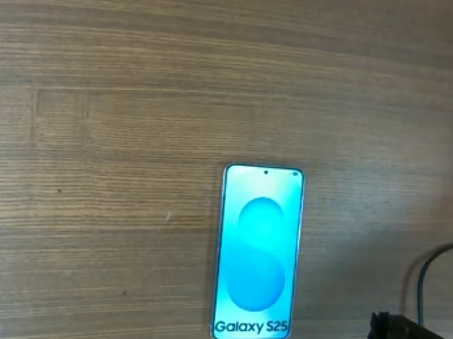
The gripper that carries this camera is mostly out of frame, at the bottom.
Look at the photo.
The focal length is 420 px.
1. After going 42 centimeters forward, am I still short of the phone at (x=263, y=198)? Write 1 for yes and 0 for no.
0
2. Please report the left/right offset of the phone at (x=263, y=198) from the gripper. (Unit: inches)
2.6 right
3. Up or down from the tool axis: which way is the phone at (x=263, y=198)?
down
